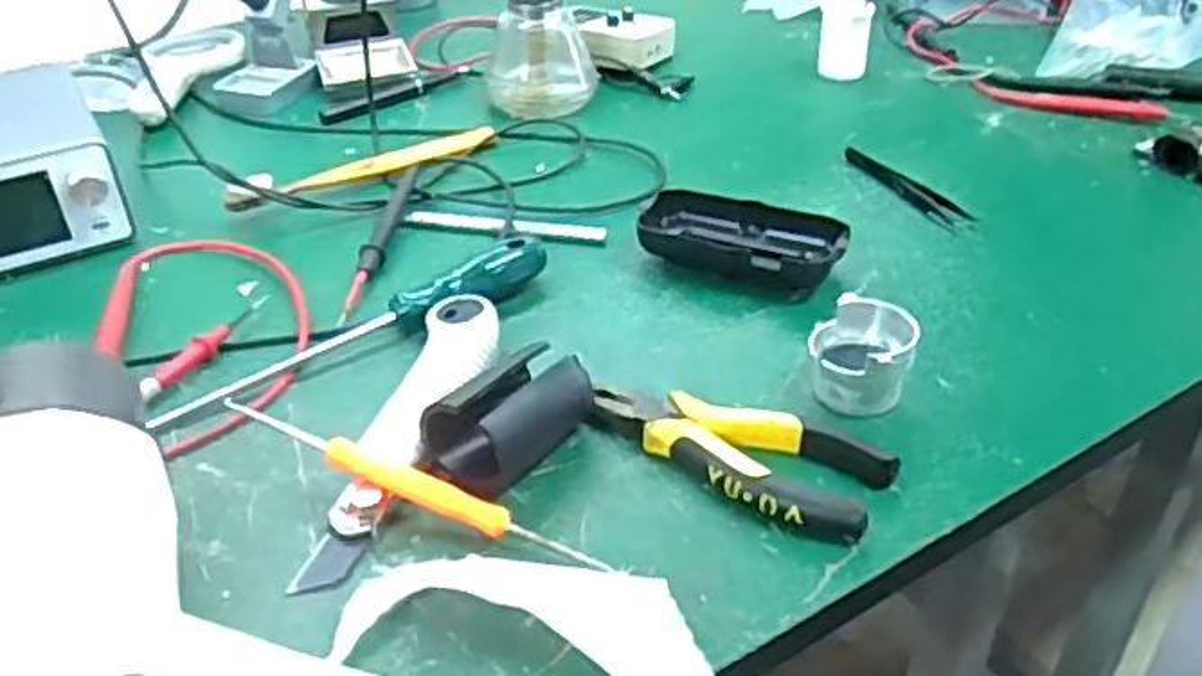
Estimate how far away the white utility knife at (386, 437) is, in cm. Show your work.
Edge pixels: (484, 296), (323, 588)
Physical span parallel to the image plane ~ 14.2 cm
Span in pixels = sqrt((484 - 323)**2 + (588 - 296)**2) = 333 px
Focal length ~ 1020 px
Depth = focal length * physical span / span in pixels = 1020 * 14.2 / 333 = 43.5 cm
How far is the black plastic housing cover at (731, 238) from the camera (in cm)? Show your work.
Edge pixels: (639, 215), (836, 264)
Physical span parallel to the image plane ~ 11.0 cm
Span in pixels = sqrt((836 - 639)**2 + (264 - 215)**2) = 203 px
Depth = focal length * physical span / span in pixels = 1020 * 11.0 / 203 = 55.3 cm
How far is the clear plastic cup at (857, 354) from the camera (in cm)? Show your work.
Edge pixels: (853, 292), (853, 417)
Physical span parallel to the image plane ~ 5.5 cm
Span in pixels = 417 - 292 = 125 px
Depth = focal length * physical span / span in pixels = 1020 * 5.5 / 125 = 44.9 cm
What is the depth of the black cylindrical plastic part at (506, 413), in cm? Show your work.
Edge pixels: (431, 473), (578, 357)
Physical span parallel to the image plane ~ 7.8 cm
Span in pixels = sqrt((578 - 431)**2 + (473 - 357)**2) = 187 px
Depth = focal length * physical span / span in pixels = 1020 * 7.8 / 187 = 42.5 cm
